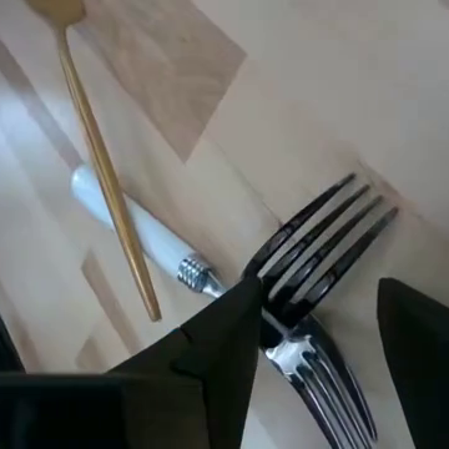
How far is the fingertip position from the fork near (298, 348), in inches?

I estimate 0.7 in.

